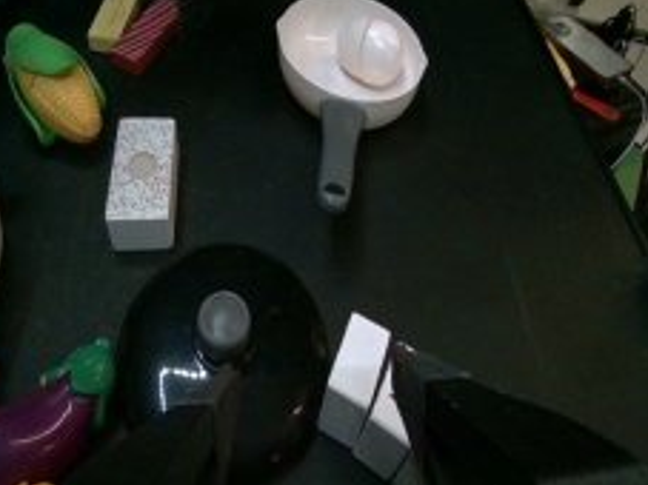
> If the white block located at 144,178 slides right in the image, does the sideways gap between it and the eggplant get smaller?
no
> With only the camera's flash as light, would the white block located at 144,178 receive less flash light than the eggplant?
yes
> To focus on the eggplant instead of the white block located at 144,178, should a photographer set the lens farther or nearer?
nearer
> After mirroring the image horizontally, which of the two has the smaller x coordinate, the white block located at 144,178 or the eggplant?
the white block
